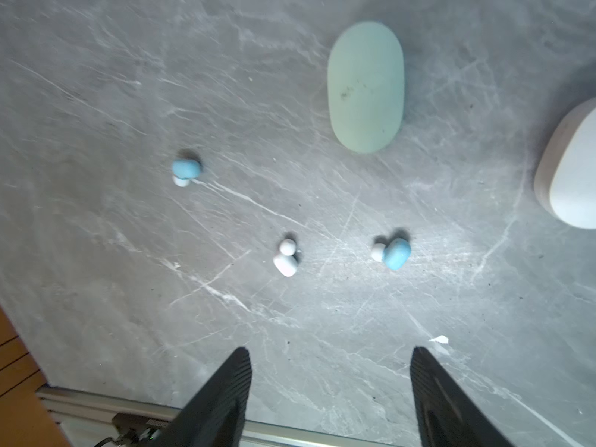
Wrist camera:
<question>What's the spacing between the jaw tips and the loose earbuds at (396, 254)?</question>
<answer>Approximately 0.09 m</answer>
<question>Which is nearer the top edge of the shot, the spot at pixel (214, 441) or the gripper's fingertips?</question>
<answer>The gripper's fingertips</answer>
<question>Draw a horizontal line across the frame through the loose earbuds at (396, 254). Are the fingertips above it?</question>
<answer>No</answer>
